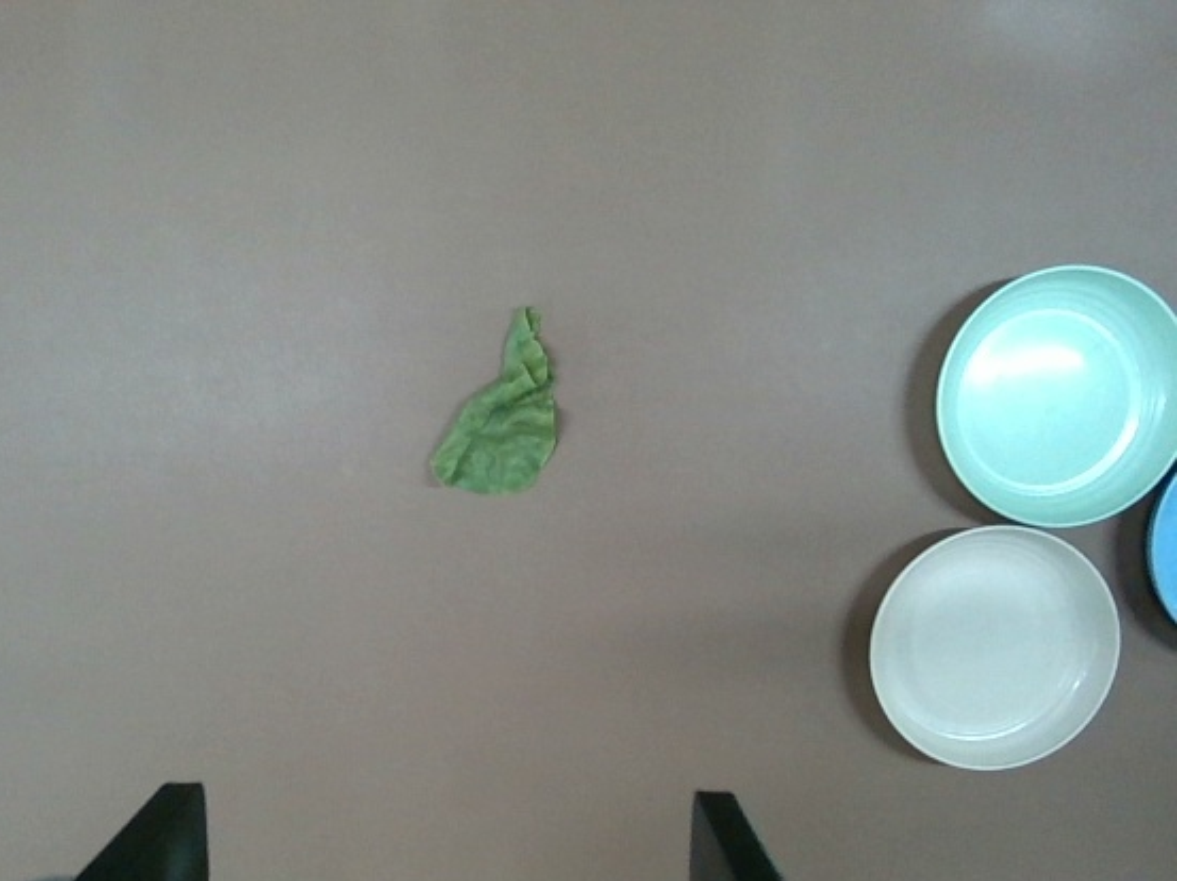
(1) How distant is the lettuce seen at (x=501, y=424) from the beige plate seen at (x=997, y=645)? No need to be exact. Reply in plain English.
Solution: Around 44 centimetres, point to point.
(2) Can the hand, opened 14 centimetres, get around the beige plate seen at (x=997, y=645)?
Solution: No
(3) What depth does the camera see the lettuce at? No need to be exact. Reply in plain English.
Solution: 64 centimetres, roughly.
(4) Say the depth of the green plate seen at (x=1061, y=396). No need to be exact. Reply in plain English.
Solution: Depth: 64 centimetres.
